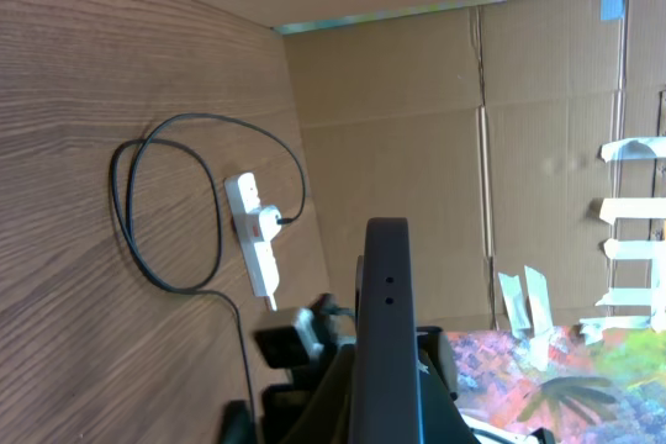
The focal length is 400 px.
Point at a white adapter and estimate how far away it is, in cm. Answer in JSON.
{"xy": [255, 217], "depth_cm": 61.8}
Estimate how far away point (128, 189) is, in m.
0.417
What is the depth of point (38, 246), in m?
0.319
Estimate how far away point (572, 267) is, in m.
1.040
